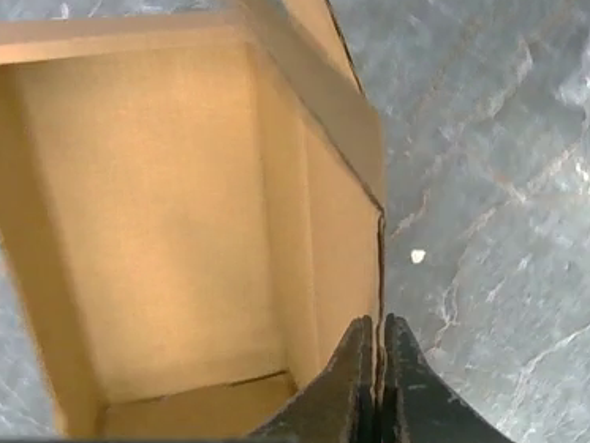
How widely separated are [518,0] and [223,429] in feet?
0.79

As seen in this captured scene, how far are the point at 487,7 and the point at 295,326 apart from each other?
176 mm

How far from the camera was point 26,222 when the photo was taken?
0.25 metres

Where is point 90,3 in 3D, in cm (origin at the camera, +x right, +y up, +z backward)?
(-10.5, 11.3, -34.6)

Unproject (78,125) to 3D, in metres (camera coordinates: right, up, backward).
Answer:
(-0.083, 0.037, -0.256)

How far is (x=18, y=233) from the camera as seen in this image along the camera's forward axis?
244 millimetres

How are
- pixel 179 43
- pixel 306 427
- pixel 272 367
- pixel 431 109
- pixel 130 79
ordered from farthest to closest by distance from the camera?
pixel 272 367
pixel 431 109
pixel 130 79
pixel 179 43
pixel 306 427

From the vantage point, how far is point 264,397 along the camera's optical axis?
30.5 centimetres

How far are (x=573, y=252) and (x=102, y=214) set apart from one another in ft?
0.69

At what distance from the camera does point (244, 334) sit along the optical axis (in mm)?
311

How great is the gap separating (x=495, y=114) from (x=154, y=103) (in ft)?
0.50

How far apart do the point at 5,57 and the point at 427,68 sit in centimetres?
17.8

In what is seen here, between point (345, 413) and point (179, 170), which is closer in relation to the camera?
point (345, 413)

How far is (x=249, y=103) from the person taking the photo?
265mm

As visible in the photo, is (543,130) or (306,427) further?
(543,130)

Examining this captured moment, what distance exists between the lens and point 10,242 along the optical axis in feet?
0.79

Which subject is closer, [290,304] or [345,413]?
[345,413]

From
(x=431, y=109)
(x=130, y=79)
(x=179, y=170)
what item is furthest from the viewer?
(x=431, y=109)

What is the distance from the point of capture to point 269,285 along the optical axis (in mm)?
304

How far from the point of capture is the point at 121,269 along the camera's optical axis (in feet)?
0.94

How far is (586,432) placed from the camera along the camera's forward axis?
0.914ft

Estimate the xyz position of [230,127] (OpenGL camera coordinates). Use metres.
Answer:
(-0.026, 0.039, -0.269)

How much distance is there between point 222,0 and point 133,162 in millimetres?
106
